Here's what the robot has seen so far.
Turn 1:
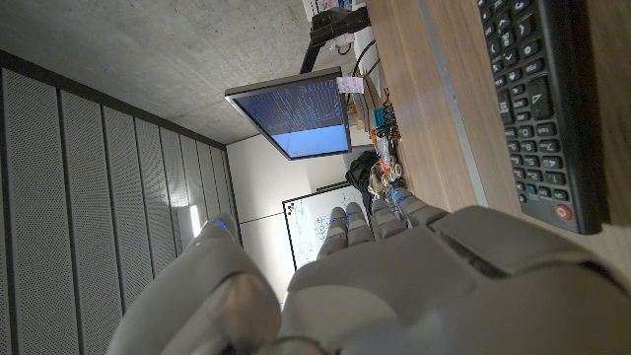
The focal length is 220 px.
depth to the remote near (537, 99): 0.12 m.
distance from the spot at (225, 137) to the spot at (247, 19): 1.48 m.
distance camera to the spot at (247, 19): 1.13 m.
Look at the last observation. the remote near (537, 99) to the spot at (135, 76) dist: 1.86 m.
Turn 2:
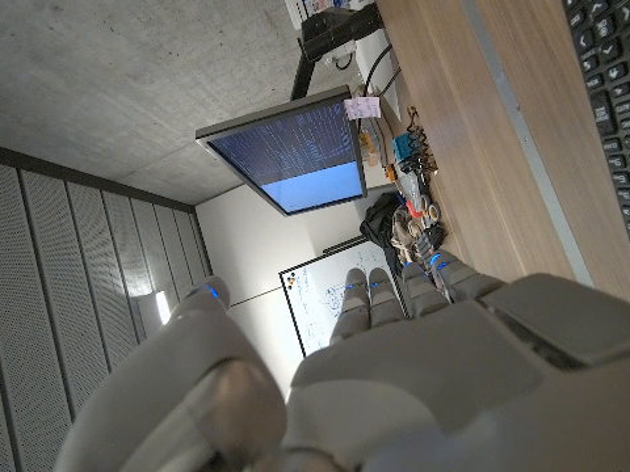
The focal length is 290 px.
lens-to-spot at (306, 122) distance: 0.71 m.
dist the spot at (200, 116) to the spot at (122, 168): 0.64 m.
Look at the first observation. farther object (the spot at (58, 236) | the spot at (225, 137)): The spot at (225, 137).
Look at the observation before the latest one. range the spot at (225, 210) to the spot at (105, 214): 1.13 m.
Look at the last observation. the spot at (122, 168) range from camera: 1.83 m.
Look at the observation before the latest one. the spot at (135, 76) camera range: 1.36 m.
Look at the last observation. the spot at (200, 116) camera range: 1.59 m.
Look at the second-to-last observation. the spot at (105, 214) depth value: 1.29 m.
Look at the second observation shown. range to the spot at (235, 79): 1.42 m.
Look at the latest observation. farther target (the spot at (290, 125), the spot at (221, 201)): The spot at (221, 201).
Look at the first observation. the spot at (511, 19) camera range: 0.12 m.
